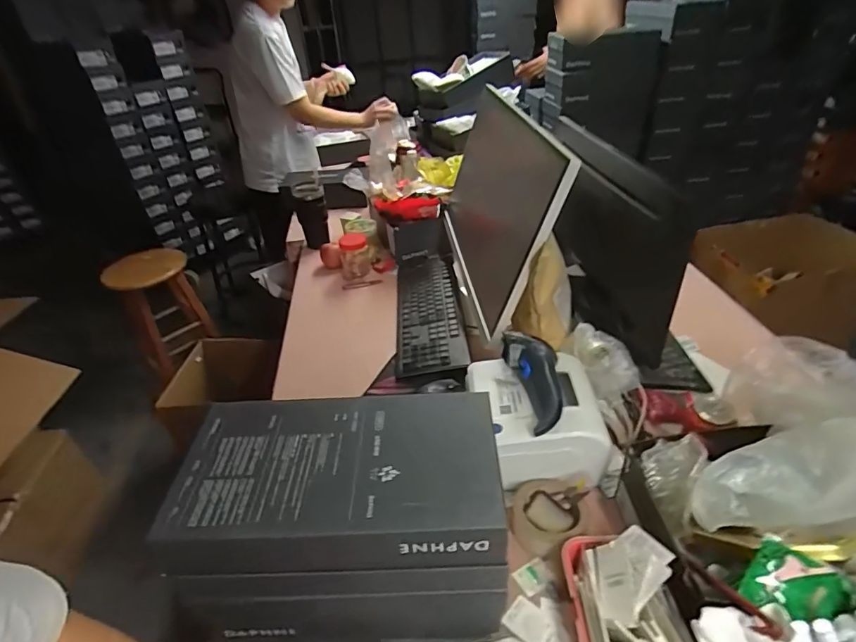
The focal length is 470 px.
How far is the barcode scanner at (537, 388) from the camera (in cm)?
69.4
